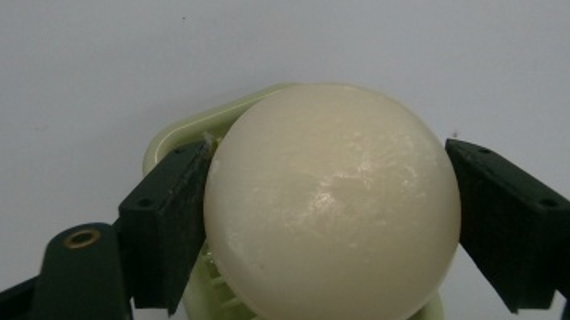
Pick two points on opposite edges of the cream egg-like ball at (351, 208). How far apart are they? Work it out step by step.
True size ≈ 6.0 cm
Endpoints: (205, 208), (458, 208)
Size in the image = 458 - 205 = 253 px
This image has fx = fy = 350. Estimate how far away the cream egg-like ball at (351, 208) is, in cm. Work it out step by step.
Depth = focal length * true size / size in the image = 350 * 6.0 / 253 = 8.3 cm
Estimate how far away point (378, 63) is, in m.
0.20
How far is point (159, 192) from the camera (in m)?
0.07
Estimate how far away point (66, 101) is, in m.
0.19
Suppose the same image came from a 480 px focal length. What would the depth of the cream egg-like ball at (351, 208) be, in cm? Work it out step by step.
Depth = focal length * true size / size in the image = 480 * 6.0 / 253 = 11.4 cm
